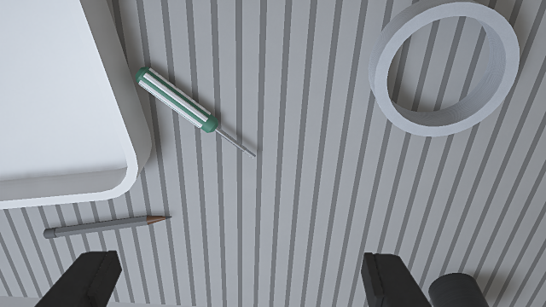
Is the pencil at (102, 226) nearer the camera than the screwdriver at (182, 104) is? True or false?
False
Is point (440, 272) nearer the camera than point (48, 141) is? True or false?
False
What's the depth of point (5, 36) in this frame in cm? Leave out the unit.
27.6
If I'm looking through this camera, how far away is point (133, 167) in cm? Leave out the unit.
29.2
